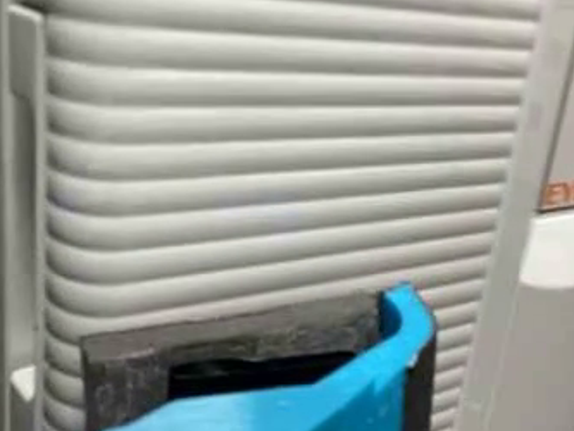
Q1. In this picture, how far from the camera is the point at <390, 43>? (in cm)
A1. 18.3 centimeters

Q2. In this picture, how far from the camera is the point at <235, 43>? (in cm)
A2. 16.1 centimeters

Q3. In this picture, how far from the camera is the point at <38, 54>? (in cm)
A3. 15.4 centimeters

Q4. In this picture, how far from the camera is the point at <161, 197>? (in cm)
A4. 16.3 centimeters

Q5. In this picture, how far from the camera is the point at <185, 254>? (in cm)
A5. 17.1 centimeters

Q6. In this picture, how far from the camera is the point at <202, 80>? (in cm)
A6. 15.9 centimeters

